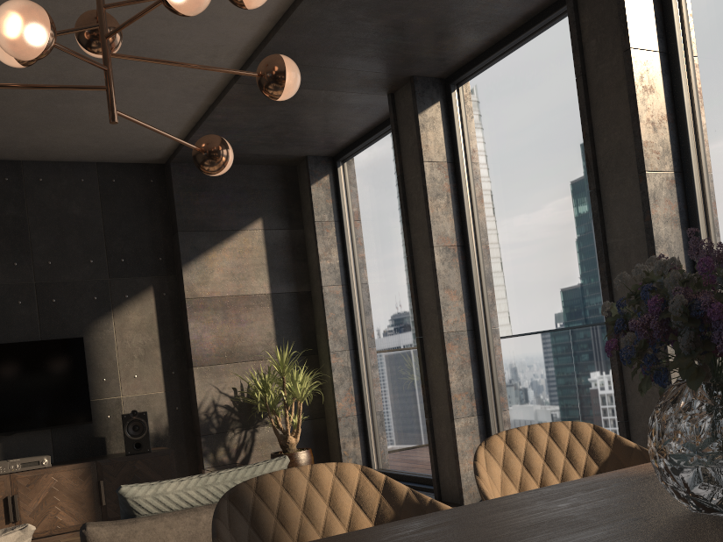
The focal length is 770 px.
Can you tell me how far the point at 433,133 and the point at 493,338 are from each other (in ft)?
4.92

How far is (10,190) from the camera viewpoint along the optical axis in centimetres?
654

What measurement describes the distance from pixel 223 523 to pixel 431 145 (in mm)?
4329

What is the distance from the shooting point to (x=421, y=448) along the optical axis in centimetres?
622

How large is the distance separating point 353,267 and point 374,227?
55 cm

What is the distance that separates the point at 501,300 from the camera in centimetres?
521

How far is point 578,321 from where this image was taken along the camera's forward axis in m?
4.55

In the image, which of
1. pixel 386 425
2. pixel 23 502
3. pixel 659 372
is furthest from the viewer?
pixel 386 425

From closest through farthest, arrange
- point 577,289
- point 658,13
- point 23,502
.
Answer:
point 658,13 → point 577,289 → point 23,502

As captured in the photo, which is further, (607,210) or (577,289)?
(577,289)

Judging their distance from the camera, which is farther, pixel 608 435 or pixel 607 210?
pixel 607 210

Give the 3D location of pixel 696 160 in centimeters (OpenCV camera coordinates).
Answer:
(164, -54, 380)

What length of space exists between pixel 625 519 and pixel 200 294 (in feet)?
20.0

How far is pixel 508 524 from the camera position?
1148 mm

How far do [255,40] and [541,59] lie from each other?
173 centimetres

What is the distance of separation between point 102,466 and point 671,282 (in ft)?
18.8

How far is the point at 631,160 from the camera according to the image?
3827mm

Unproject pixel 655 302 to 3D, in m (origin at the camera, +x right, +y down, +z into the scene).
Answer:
(0.40, 0.04, 1.05)

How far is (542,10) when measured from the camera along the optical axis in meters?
4.72

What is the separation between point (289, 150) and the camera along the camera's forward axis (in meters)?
7.00

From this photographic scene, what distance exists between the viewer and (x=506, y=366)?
5180 mm

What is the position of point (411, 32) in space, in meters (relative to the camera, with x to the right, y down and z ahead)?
(0.30, -1.43, 4.83)
